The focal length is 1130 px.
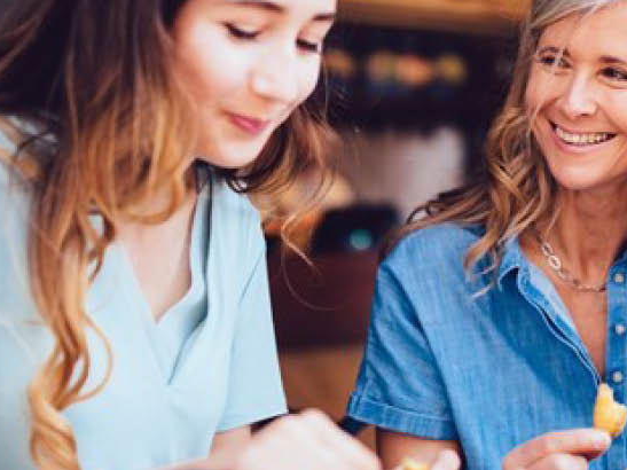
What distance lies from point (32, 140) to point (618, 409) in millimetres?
707

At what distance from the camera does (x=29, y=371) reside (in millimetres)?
1132

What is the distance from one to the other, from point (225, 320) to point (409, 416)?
1.30 feet

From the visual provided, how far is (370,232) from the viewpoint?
6921 mm

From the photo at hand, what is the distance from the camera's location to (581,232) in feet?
5.58

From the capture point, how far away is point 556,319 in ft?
5.25

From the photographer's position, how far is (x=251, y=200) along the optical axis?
147cm

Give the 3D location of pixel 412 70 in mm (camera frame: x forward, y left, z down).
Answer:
(7105, -621, -1035)

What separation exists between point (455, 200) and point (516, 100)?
0.20 metres

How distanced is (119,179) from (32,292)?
0.14 m

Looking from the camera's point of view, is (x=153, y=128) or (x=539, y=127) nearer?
(x=153, y=128)

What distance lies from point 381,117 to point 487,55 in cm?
90

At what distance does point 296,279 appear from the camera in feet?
20.3

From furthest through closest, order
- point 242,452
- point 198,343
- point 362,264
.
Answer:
point 362,264 → point 198,343 → point 242,452

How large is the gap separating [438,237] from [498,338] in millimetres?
179

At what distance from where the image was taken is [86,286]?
110 cm

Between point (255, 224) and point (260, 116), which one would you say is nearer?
point (260, 116)

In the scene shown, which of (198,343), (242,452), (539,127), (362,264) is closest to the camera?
(242,452)

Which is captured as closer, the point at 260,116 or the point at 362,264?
the point at 260,116

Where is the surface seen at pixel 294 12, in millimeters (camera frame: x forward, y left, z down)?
(1093, 19, -215)

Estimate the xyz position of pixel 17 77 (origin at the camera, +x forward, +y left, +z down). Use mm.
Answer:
(1182, 305, -163)

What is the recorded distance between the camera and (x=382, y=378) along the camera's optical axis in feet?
5.33

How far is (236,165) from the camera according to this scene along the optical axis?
3.84ft
